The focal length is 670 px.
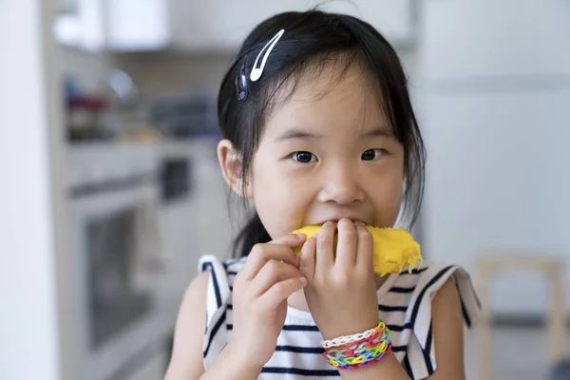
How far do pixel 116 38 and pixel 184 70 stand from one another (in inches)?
21.1

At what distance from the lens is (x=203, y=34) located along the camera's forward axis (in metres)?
3.74

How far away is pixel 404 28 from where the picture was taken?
11.4 ft

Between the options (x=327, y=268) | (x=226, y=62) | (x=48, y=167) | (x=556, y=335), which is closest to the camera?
(x=327, y=268)

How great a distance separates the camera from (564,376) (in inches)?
49.9

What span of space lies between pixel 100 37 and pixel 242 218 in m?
2.73

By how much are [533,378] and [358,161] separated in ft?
6.96

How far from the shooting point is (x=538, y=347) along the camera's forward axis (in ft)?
9.43

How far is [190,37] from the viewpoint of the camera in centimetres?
374

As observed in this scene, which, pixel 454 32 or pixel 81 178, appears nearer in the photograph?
pixel 81 178

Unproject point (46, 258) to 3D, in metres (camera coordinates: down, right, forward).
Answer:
(0.16, -0.54, 1.50)

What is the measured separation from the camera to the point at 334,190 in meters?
0.69

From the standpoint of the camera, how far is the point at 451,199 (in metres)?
3.17

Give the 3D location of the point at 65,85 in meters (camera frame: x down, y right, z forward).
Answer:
(-0.36, -0.76, 2.29)

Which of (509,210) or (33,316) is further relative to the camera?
(509,210)

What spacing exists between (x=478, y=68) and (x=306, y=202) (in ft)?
8.68

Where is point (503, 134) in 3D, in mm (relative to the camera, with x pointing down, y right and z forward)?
(-262, 1031, 3133)

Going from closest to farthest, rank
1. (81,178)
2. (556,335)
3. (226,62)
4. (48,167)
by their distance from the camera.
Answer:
1. (48,167)
2. (81,178)
3. (556,335)
4. (226,62)

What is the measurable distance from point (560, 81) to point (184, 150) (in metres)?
1.77

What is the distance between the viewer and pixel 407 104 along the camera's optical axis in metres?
0.77

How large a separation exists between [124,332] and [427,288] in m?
1.62

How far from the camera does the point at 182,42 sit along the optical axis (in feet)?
12.3

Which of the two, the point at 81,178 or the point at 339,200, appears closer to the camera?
the point at 339,200
